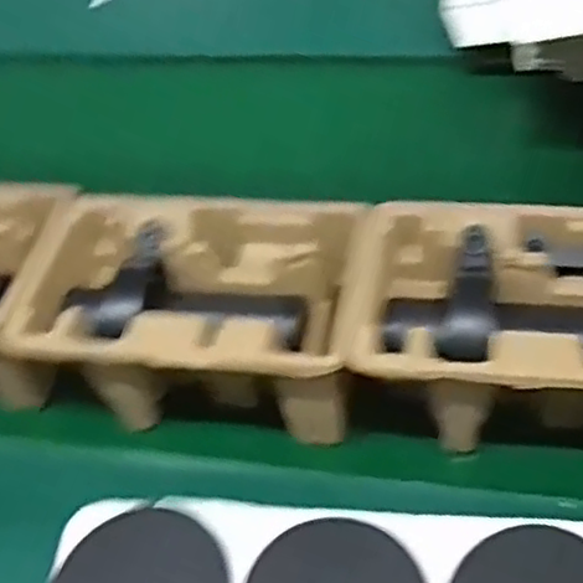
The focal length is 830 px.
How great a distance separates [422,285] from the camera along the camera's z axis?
0.584 metres

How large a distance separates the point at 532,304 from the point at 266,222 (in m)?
0.193

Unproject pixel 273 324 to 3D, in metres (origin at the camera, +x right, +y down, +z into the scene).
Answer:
(-0.011, 0.021, 0.531)

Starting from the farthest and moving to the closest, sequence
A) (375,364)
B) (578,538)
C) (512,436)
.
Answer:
(512,436) → (375,364) → (578,538)

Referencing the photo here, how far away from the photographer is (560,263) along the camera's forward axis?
0.549 metres

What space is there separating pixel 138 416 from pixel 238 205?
0.167m

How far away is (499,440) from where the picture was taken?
573 mm

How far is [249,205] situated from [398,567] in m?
0.283

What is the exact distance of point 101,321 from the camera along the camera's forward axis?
1.818 ft

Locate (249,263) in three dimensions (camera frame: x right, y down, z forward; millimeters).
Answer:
(-30, -20, 600)

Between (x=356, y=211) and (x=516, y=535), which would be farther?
(x=356, y=211)

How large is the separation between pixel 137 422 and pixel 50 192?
19.0 centimetres

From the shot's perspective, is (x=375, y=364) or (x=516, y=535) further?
(x=375, y=364)

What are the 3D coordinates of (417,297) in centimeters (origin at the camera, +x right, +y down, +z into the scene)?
(8.8, 0.4, 58.1)

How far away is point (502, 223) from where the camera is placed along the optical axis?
551 millimetres

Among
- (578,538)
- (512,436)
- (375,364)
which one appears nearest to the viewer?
(578,538)

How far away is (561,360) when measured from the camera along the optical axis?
0.469m

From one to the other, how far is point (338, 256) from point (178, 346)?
0.129 m

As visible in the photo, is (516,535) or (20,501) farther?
(20,501)

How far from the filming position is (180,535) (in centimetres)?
45.6

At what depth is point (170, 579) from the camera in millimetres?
444

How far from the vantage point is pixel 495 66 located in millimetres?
799

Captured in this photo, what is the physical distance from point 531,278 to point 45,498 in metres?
0.372
